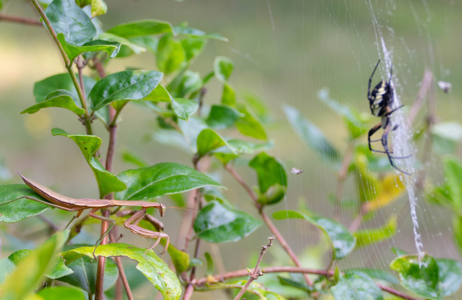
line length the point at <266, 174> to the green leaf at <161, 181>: 7.7 centimeters
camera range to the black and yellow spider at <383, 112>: 28.0 centimeters
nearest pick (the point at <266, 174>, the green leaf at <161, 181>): the green leaf at <161, 181>
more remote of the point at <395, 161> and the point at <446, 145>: the point at <446, 145>
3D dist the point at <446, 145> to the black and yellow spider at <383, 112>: 11.7 centimeters
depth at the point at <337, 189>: 32.3 centimeters
